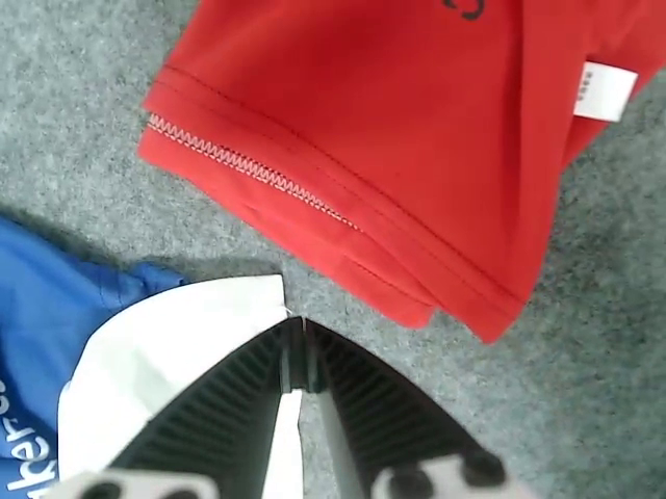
Order pixel x=393, y=313 and pixel x=220, y=384 by distance to the camera: which is closest?
a) pixel x=393, y=313
b) pixel x=220, y=384
b
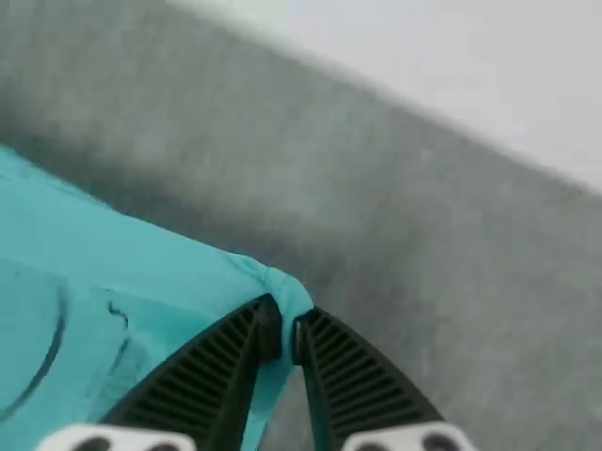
Order pixel x=134, y=94 and pixel x=572, y=262 by distance to the camera: which is closest?
a) pixel x=134, y=94
b) pixel x=572, y=262
a
